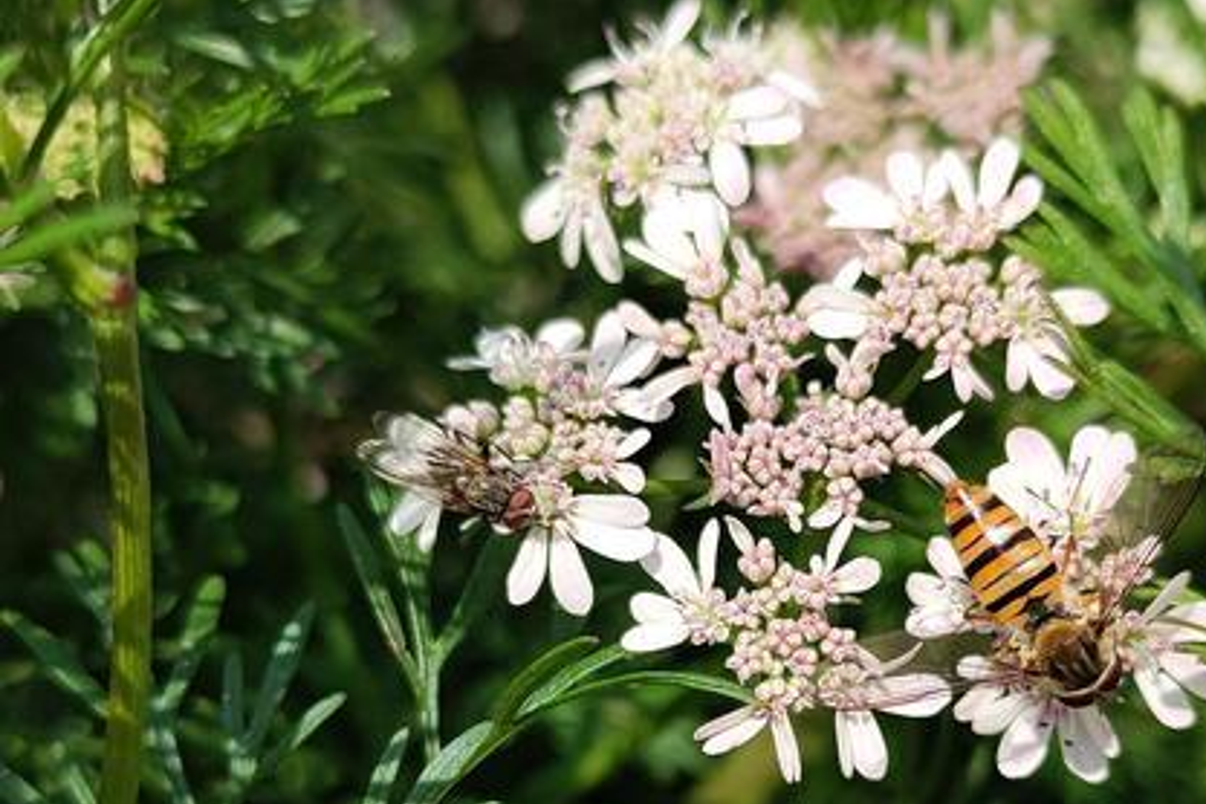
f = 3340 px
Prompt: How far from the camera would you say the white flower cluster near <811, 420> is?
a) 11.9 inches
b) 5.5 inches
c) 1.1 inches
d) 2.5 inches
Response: b) 5.5 inches

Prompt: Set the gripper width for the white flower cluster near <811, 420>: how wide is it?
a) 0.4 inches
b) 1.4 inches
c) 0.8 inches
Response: b) 1.4 inches

